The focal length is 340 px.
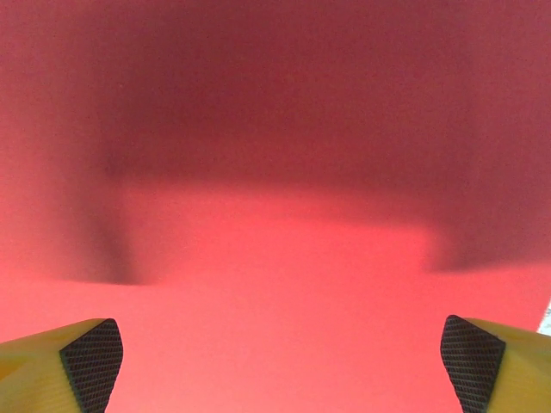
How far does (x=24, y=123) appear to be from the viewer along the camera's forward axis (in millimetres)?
90

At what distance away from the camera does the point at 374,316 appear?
115 millimetres

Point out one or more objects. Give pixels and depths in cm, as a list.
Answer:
- red sheet [275,258]: 10.6 cm

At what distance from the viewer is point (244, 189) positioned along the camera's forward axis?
0.321 feet

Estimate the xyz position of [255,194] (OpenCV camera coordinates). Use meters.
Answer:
(-0.006, -0.004, 0.099)

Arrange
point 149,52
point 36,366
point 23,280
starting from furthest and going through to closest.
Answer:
1. point 23,280
2. point 149,52
3. point 36,366

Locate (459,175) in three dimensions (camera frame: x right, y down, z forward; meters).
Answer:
(0.053, -0.010, 0.098)

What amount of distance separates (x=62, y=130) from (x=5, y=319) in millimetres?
71

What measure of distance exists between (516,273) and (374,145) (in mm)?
67

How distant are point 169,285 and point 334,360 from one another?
0.214 ft

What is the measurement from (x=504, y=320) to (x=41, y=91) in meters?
0.16

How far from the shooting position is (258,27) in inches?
3.27

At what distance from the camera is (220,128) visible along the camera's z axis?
9.2cm

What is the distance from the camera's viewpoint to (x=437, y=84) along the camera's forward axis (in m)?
0.09

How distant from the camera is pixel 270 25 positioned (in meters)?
0.08

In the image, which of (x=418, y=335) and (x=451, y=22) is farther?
(x=418, y=335)

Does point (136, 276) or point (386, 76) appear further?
point (136, 276)

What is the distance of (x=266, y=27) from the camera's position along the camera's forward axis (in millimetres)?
83
